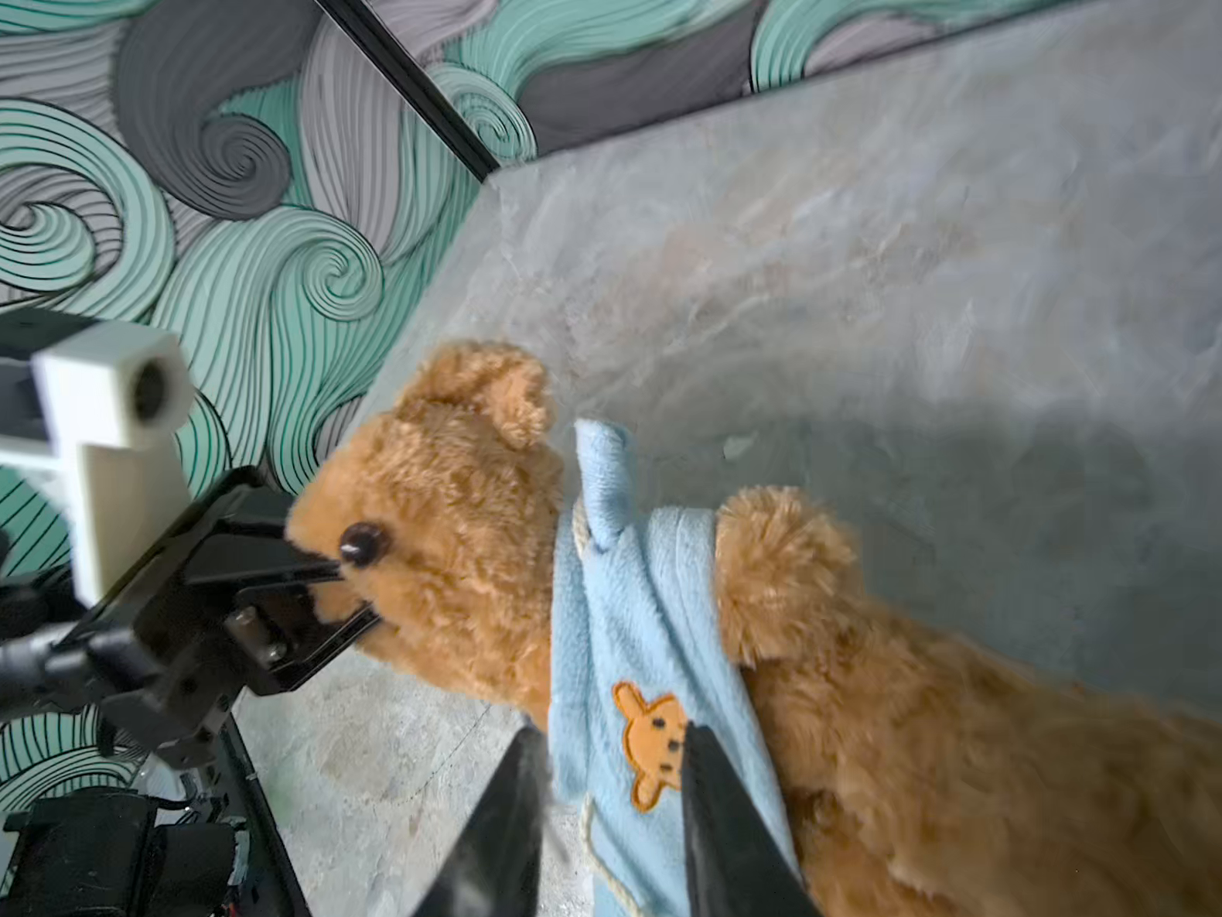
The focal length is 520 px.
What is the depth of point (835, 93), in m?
0.412
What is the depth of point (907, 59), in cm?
38.2
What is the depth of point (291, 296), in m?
0.670
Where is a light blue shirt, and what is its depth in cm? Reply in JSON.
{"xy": [633, 594], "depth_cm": 15.6}
